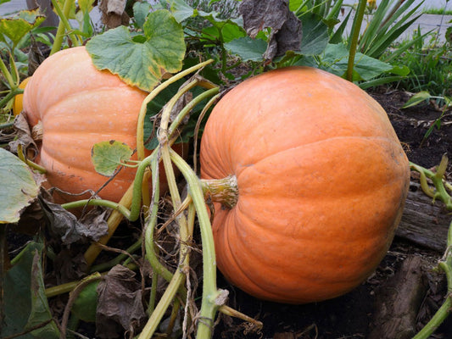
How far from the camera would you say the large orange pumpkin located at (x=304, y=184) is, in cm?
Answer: The large orange pumpkin located at (x=304, y=184) sits about 106.3 centimetres away.
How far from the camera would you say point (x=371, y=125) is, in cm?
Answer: Point (x=371, y=125) sits about 110.0 centimetres away.
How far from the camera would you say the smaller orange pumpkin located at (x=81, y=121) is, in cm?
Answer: The smaller orange pumpkin located at (x=81, y=121) sits about 127.8 centimetres away.
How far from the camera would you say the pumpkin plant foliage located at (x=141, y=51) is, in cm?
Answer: The pumpkin plant foliage located at (x=141, y=51) sits about 128.8 centimetres away.
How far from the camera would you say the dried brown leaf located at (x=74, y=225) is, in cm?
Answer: The dried brown leaf located at (x=74, y=225) sits about 115.2 centimetres away.
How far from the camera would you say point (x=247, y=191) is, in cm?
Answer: Point (x=247, y=191) sits about 111.1 centimetres away.
